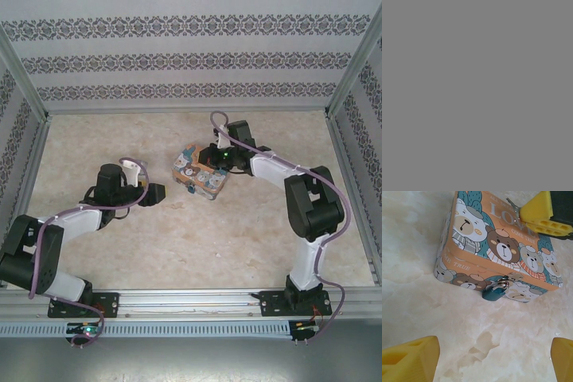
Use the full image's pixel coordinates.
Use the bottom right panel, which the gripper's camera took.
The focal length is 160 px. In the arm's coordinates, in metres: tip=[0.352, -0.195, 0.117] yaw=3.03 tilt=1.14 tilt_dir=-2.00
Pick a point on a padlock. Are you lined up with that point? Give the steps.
Padlock: at (494, 292)
Going straight down, the gripper lands at: (441, 364)
Offset right in the image: about 0.049 m
Offset up in the image: about 0.092 m
Image right, in the arm's axes = (cos(yaw), sin(yaw)) = (cos(3.03), sin(3.03)) = (-0.994, 0.111)
Image up, in the arm's axes = (-sin(yaw), cos(yaw)) = (-0.111, -0.994)
Move = offset right * image right + offset up * image up = 0.049 * (-0.994, 0.111) + 0.092 * (-0.111, -0.994) = (-0.059, -0.086) m
Goal = tip + move = (0.352, -0.195) + (-0.059, -0.086) = (0.293, -0.281) m
Distance to move = sqrt((-0.059)^2 + (-0.086)^2) = 0.104 m
Lined up (within 0.02 m)? 0.104 >= 0.02, so no
